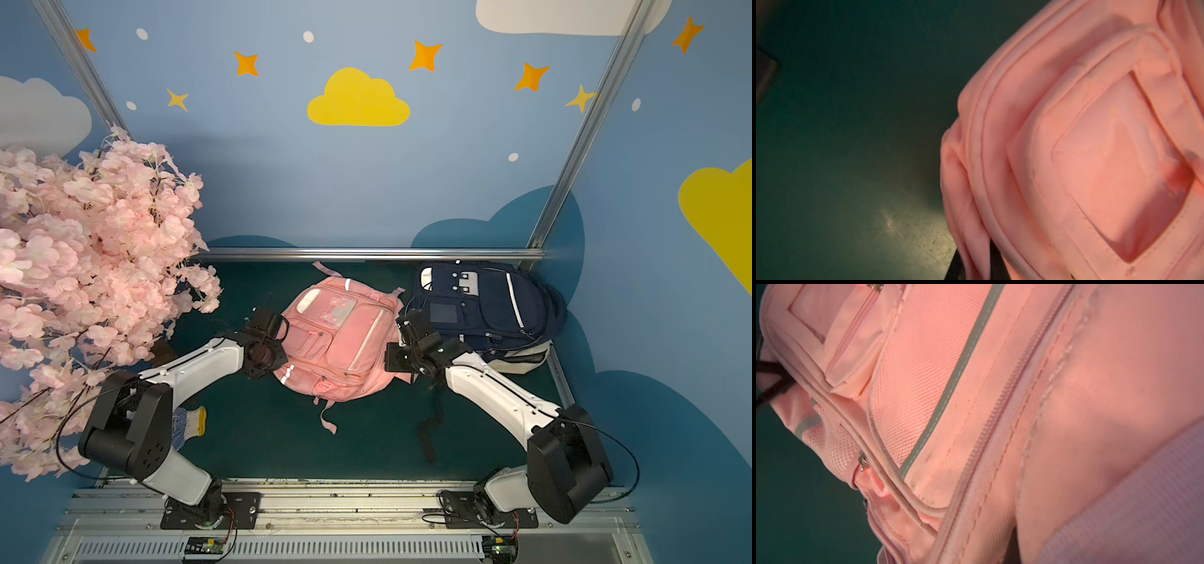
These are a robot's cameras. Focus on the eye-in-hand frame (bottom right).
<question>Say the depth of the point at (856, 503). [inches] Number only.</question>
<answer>13.2</answer>
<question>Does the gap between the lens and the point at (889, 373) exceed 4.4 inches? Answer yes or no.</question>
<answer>yes</answer>
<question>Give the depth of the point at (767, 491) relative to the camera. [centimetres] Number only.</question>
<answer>42.9</answer>
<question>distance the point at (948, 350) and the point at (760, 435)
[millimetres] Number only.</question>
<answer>419</answer>
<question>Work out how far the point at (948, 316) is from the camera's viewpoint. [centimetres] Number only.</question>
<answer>14.4</answer>
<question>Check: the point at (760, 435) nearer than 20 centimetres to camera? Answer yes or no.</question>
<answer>no</answer>
